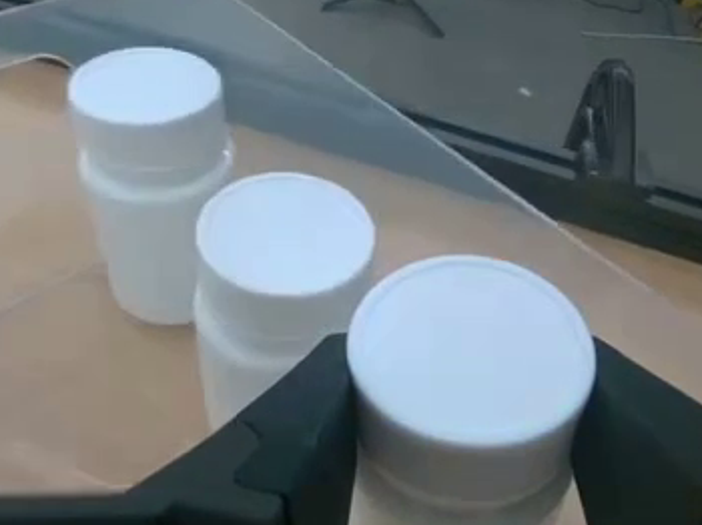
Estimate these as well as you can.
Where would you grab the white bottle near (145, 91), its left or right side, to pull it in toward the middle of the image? Right.
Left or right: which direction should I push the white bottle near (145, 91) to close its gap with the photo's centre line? Right.
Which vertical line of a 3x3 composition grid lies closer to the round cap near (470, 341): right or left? Right.
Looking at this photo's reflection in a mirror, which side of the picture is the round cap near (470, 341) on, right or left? Left.
